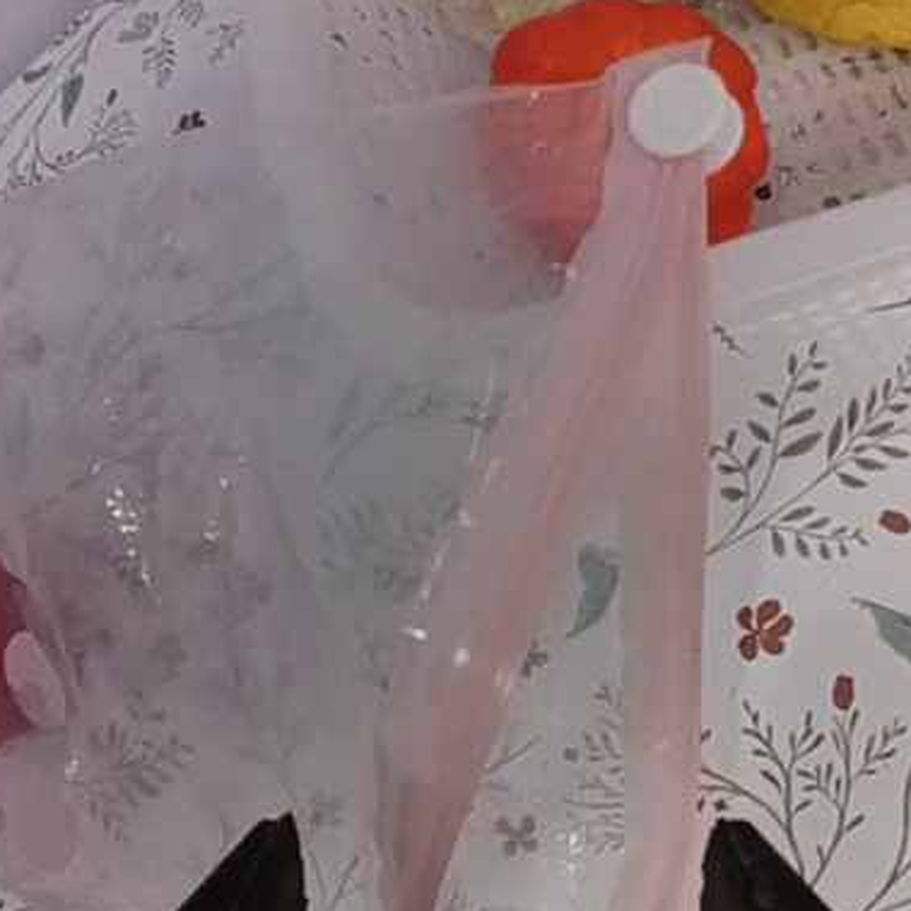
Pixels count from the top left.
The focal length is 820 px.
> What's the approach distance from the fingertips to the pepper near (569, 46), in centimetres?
14.4 cm
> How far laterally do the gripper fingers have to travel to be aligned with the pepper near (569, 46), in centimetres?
1.6 cm right
